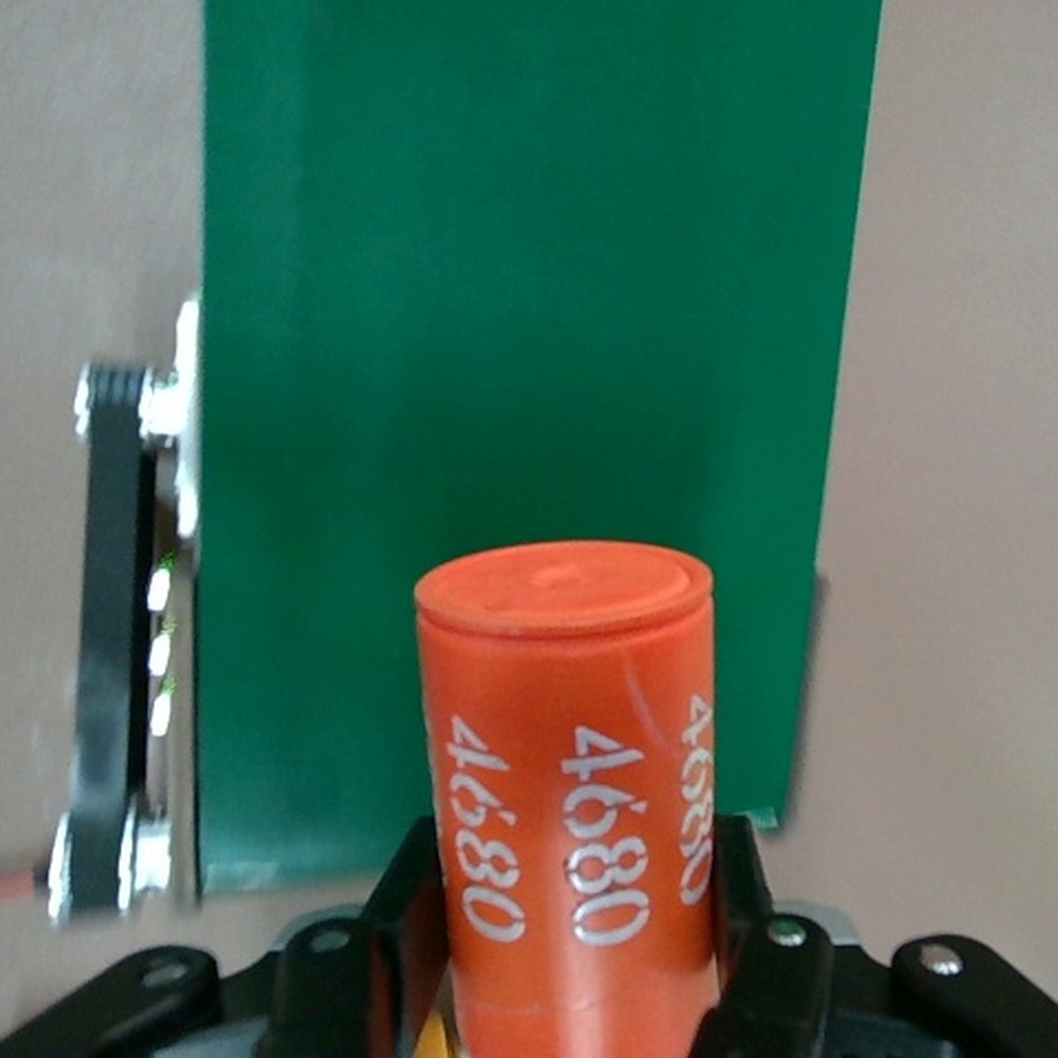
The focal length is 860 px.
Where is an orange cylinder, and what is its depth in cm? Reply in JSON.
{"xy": [565, 651], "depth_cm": 11.3}
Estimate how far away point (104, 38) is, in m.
0.213
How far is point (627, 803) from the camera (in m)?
0.120
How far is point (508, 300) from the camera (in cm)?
18.9
